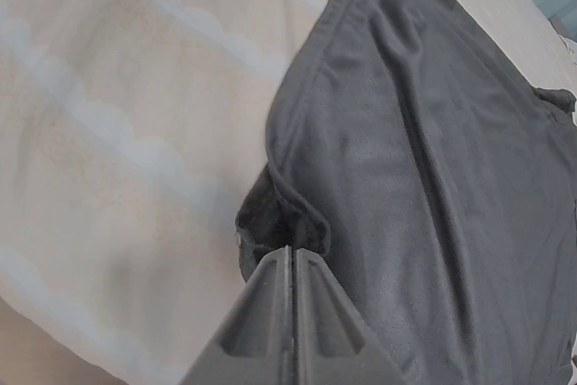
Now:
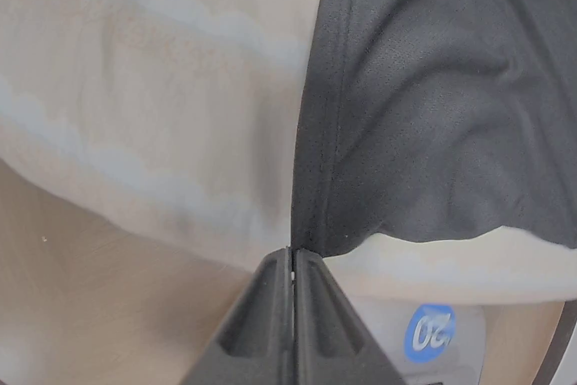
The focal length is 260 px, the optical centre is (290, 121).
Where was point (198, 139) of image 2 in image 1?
[95, 271]
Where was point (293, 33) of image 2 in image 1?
[215, 174]
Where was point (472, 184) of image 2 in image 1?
[385, 342]
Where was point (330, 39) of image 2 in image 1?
[252, 188]
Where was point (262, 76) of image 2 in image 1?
[171, 219]
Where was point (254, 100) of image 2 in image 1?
[158, 244]
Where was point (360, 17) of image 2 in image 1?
[292, 165]
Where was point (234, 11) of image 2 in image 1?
[158, 138]
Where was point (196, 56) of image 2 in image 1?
[108, 183]
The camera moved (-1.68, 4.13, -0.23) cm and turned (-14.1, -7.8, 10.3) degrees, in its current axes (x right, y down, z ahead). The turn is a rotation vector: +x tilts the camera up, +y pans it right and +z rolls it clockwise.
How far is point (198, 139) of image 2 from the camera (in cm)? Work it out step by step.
Match in image 1: (95, 271)
Lens distortion: too large to triangulate
Depth ≈ 10.2 cm
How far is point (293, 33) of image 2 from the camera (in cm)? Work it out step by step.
Match in image 1: (215, 174)
Lens distortion: small
With the camera's turn undone = (215, 174) rotated by (14.1, 7.8, -10.3) degrees = (258, 118)
Parallax in y = 118 − 33 = 85 px
Pixels from centre = 118 − 121 = -3 px
Depth = (focal length × move down − pixels from centre × move ahead) ÷ parallax = (260 × 4.13 − (-3) × (-0.23)) ÷ 85 = (1073.8 − 0.69) ÷ 85 = 1073.11 ÷ 85 = 12.6 cm
